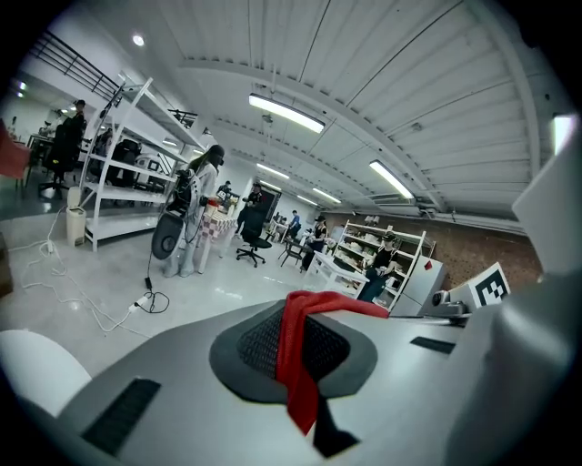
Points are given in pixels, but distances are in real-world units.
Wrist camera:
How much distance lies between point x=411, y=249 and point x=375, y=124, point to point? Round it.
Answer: roughly 2.8 m
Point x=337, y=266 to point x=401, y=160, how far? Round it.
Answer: roughly 1.9 m
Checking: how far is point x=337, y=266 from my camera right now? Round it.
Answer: roughly 1.7 m
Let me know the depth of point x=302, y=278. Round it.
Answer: roughly 3.0 m
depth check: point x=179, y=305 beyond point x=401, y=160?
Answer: no
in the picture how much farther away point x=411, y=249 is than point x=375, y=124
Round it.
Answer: roughly 1.1 m
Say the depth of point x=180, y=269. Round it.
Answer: roughly 1.4 m
